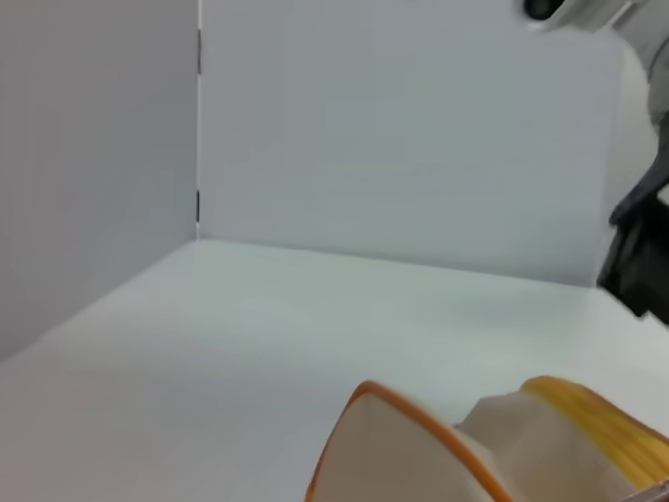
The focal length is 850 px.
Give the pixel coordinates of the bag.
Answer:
[418, 480]

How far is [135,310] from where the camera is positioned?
669 millimetres

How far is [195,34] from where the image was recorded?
79.9 centimetres

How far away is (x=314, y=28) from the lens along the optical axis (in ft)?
2.58

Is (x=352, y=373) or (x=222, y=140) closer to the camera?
(x=352, y=373)

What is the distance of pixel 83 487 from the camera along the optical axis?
0.44m

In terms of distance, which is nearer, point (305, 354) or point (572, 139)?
point (305, 354)

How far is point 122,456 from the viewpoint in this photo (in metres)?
0.47

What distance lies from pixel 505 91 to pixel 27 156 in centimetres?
41.4

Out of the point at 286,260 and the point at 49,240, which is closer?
the point at 49,240

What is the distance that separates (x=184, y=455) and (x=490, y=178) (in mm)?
426

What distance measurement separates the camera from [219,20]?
801 millimetres

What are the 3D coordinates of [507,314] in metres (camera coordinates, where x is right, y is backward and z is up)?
(0.141, -0.703, -0.052)

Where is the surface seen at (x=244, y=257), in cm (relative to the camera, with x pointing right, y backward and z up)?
(-8.5, -81.0, -0.6)

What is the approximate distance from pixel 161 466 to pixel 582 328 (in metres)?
0.36

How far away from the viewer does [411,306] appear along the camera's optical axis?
709 mm

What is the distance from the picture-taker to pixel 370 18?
0.77 meters

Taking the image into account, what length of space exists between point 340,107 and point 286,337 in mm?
262
